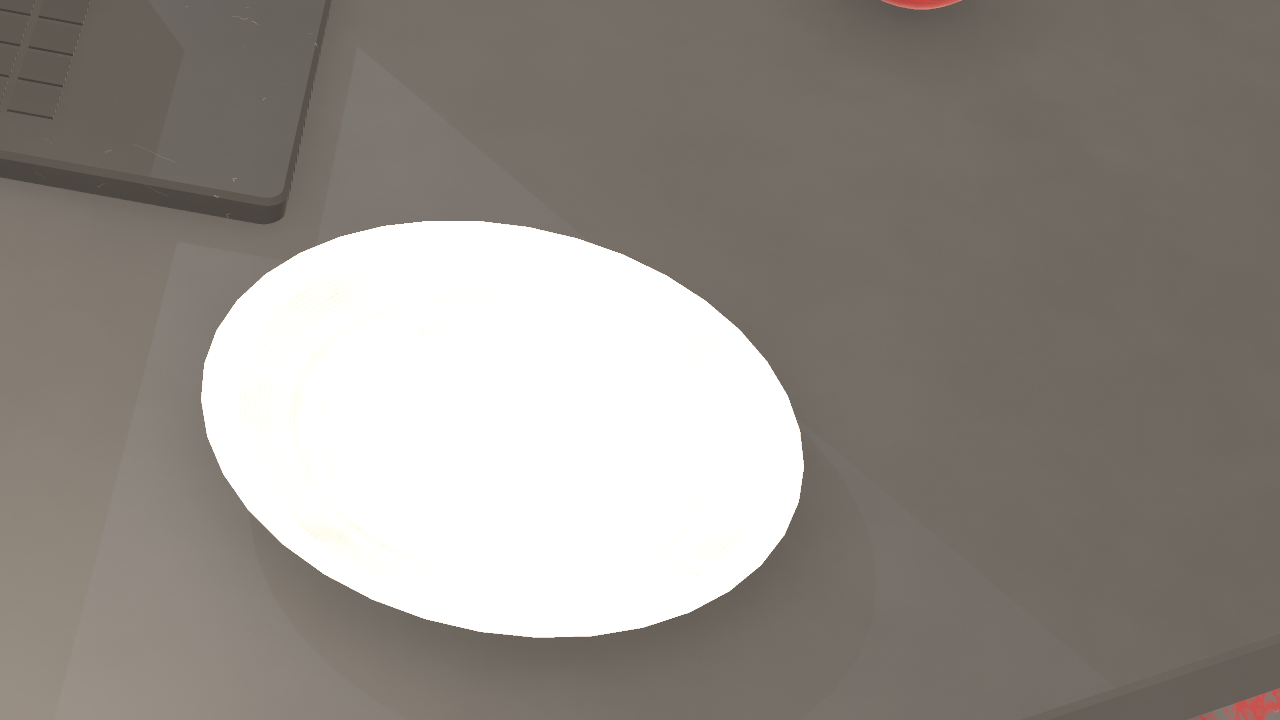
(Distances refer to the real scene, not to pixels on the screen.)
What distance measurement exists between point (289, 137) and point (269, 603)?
8.57 inches

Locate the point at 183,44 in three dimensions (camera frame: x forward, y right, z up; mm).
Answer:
(1212, -165, 114)

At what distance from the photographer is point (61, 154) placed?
3.782 ft

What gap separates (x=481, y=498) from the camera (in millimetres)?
1075

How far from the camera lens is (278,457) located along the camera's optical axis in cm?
106.0

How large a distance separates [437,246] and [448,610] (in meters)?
0.17

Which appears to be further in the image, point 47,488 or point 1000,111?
point 1000,111

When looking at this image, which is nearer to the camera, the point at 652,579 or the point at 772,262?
the point at 652,579

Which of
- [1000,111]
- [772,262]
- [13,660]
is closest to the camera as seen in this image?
[13,660]

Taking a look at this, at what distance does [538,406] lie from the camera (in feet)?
3.65

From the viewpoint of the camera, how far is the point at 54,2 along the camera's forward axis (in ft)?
3.99

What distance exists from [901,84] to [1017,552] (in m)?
0.26

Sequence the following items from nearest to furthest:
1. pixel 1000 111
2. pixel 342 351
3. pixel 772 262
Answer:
pixel 342 351 < pixel 772 262 < pixel 1000 111

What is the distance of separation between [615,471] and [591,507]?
0.02 m

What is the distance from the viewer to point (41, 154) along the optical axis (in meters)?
1.15

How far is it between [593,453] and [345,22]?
0.24 meters

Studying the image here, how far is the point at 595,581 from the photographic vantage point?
3.440 feet

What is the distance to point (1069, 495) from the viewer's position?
44.71 inches

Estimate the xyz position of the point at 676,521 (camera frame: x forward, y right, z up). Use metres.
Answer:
(1.079, 0.012, -0.052)

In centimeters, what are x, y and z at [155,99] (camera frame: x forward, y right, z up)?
(118.5, -17.1, 9.2)

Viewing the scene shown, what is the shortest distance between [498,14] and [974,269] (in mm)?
212

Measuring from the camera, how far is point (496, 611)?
1.02 m
